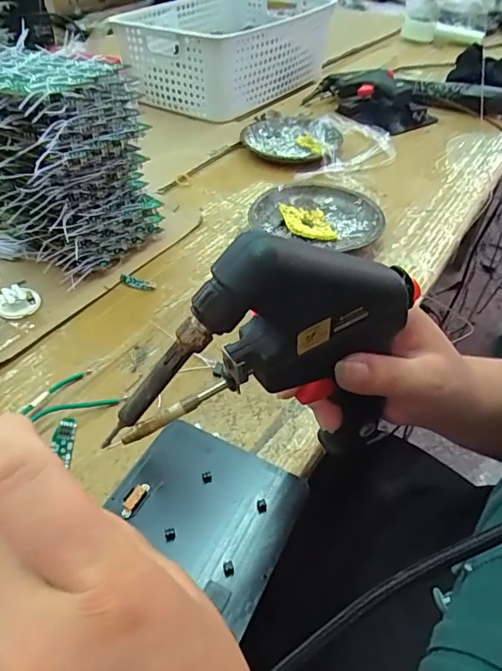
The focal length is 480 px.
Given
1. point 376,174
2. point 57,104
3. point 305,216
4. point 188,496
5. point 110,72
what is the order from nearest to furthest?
1. point 188,496
2. point 57,104
3. point 110,72
4. point 305,216
5. point 376,174

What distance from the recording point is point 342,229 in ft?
1.795

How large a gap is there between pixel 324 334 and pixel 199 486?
0.163 metres

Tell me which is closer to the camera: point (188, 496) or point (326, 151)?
point (188, 496)

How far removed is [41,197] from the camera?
415 millimetres

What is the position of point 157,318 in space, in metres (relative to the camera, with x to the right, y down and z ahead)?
(-0.089, -0.016, 0.448)

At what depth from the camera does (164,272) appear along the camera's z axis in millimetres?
496

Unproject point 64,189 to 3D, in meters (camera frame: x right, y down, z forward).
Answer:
(-0.168, -0.132, 0.419)

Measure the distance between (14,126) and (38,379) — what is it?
212mm

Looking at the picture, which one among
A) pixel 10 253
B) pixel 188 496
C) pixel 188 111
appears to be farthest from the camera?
pixel 188 111

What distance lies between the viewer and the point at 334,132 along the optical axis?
714mm

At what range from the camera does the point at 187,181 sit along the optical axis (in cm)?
64.4

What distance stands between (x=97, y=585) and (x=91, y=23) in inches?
56.31

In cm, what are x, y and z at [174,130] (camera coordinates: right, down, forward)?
(-12.6, -33.5, 76.5)

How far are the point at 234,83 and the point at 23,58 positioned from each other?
1.301ft

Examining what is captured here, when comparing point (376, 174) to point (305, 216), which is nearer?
point (305, 216)

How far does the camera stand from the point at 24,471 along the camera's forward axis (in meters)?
0.118

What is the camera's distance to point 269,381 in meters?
0.215

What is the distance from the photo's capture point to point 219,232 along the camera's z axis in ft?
1.815

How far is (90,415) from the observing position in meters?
0.361

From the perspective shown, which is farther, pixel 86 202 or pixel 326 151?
pixel 326 151

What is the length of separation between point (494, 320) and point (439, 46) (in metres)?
0.840

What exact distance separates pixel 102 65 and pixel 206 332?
355 millimetres
